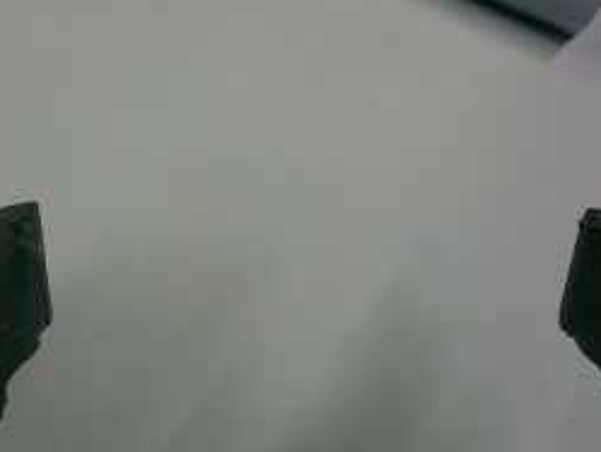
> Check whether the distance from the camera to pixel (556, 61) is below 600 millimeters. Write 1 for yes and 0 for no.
1
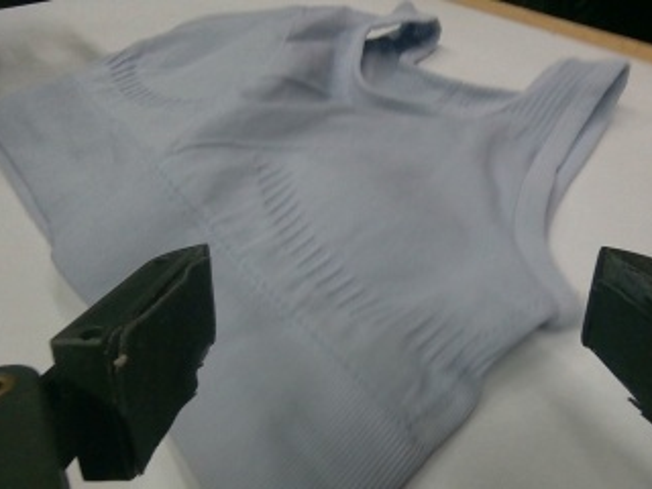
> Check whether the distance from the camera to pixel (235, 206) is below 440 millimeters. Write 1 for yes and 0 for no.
1
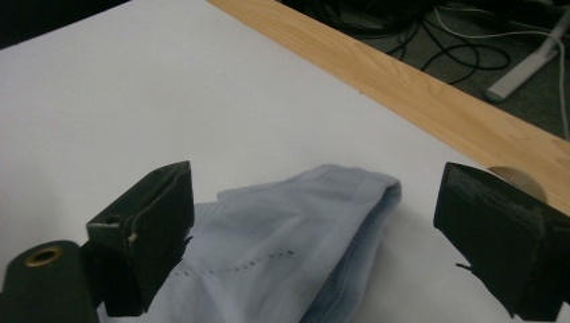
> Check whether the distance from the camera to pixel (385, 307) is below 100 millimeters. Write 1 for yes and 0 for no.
0
